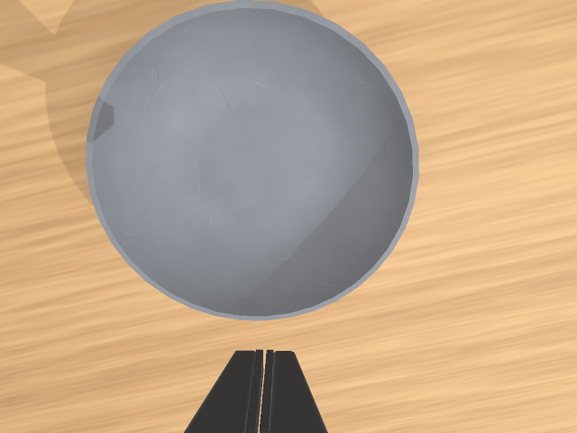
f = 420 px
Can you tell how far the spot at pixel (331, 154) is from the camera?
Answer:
In camera coordinates, the spot at pixel (331, 154) has a depth of 0.231 metres.
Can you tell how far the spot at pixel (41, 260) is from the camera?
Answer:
In camera coordinates, the spot at pixel (41, 260) has a depth of 0.256 metres.
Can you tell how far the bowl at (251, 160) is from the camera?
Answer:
In camera coordinates, the bowl at (251, 160) has a depth of 0.231 metres.
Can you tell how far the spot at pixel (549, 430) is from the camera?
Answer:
In camera coordinates, the spot at pixel (549, 430) has a depth of 0.324 metres.
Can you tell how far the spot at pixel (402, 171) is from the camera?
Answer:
In camera coordinates, the spot at pixel (402, 171) has a depth of 0.208 metres.
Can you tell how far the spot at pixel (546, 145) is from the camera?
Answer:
In camera coordinates, the spot at pixel (546, 145) has a depth of 0.236 metres.
